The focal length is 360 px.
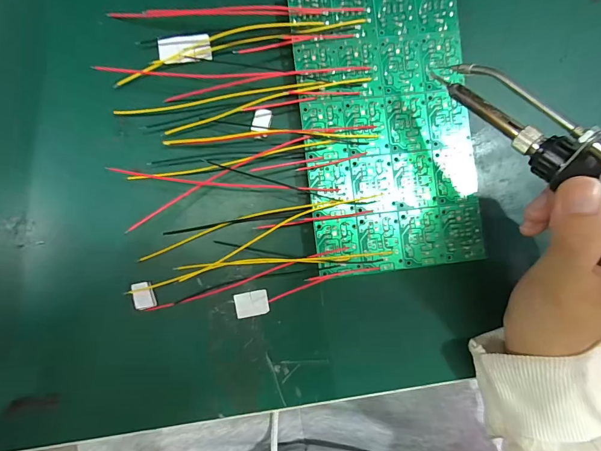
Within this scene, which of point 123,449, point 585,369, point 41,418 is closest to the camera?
point 585,369

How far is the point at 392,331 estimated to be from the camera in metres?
0.235

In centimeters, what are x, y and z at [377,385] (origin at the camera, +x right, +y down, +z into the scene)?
(5.0, 10.3, 23.2)

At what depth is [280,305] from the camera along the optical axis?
0.228m

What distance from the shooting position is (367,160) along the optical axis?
21.8 centimetres

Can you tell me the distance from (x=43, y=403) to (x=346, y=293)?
191 millimetres

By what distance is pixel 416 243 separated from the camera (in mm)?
218

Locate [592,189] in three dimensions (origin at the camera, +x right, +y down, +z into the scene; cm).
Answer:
(12.0, -1.5, 14.3)

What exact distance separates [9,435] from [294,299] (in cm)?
17.8

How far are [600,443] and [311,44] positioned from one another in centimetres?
27.2

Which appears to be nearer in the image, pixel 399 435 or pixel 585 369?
pixel 585 369

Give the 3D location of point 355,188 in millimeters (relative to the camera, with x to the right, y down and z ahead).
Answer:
(34, -22, 217)

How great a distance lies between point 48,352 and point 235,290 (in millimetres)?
118

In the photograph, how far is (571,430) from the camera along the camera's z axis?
0.192m

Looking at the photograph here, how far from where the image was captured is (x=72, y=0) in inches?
8.77

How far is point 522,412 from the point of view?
0.204 metres

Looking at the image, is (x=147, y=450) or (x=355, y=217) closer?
(x=355, y=217)

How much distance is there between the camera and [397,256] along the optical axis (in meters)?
0.217

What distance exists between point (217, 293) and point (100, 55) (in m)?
0.155

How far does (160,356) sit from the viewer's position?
0.232 metres

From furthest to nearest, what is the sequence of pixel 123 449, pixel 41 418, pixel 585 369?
pixel 123 449 > pixel 41 418 > pixel 585 369

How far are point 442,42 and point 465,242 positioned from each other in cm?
12.3

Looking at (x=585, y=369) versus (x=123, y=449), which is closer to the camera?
(x=585, y=369)
